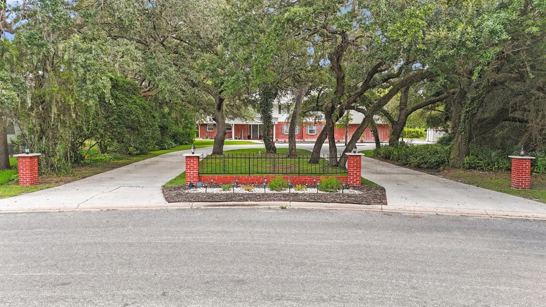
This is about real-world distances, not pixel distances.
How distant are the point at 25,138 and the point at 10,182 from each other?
5.72 feet

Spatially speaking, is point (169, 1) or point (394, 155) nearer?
point (169, 1)

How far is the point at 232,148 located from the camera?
29.0 m

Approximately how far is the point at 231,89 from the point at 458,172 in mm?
10120

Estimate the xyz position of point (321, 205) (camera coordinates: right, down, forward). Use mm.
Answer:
(1189, 1294, 8266)

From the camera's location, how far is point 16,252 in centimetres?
505

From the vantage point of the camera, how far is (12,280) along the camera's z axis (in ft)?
13.4

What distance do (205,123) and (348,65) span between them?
36365 millimetres

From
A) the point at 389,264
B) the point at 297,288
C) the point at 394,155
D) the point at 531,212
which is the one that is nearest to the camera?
the point at 297,288

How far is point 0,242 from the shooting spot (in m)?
5.51

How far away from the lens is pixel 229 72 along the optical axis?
12.1 meters

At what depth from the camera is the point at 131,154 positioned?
22984 mm

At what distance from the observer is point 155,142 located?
27.2 metres

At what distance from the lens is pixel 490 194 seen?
9.70 metres

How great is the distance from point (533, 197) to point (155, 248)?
390 inches

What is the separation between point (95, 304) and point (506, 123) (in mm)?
18828

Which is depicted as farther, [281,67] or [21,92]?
[281,67]

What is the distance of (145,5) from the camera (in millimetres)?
13062

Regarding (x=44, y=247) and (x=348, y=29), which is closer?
(x=44, y=247)

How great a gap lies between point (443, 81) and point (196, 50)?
9.75 meters

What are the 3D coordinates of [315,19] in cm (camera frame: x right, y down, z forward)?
(122, -381, 956)

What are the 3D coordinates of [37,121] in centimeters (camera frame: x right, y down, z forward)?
(-809, -111, 1152)

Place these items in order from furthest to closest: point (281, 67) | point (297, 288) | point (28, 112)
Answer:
1. point (281, 67)
2. point (28, 112)
3. point (297, 288)
